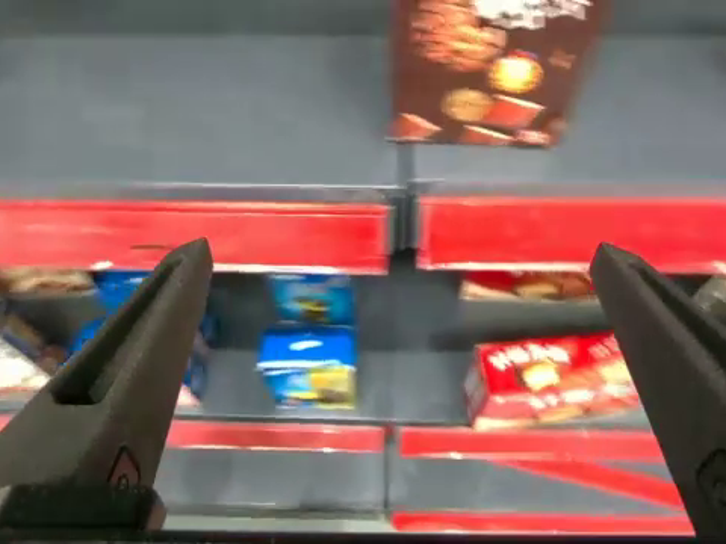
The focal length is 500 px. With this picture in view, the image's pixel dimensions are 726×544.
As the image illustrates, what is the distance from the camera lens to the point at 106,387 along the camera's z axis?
0.08 meters

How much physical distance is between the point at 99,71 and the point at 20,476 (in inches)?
12.88

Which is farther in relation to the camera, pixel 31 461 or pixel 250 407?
pixel 250 407

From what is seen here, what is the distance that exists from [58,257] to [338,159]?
0.17 metres

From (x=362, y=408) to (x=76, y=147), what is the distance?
42.0 centimetres

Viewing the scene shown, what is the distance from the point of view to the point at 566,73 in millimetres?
238

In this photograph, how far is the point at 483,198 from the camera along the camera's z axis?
0.879 feet

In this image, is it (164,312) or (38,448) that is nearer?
(38,448)

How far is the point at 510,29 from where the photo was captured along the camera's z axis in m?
0.23

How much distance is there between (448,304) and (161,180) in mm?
456

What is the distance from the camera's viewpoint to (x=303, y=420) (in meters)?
0.58

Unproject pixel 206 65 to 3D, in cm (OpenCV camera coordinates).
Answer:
(-10.2, -13.6, 32.5)

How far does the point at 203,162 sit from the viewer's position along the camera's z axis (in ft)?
0.91

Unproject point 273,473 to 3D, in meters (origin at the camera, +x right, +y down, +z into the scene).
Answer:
(-0.141, 0.318, 0.782)

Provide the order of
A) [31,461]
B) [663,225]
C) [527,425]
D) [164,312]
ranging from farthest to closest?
[527,425] → [663,225] → [164,312] → [31,461]

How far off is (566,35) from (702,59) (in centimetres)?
14.7

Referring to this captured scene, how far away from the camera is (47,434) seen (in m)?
0.07

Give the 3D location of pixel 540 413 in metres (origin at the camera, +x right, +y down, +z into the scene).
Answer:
(0.194, 0.154, 0.535)

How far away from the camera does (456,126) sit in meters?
0.27

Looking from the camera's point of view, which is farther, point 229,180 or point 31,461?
point 229,180

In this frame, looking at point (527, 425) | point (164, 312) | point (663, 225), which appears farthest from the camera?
point (527, 425)

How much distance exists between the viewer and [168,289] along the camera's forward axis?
10.0cm

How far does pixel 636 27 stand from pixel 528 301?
0.38 m
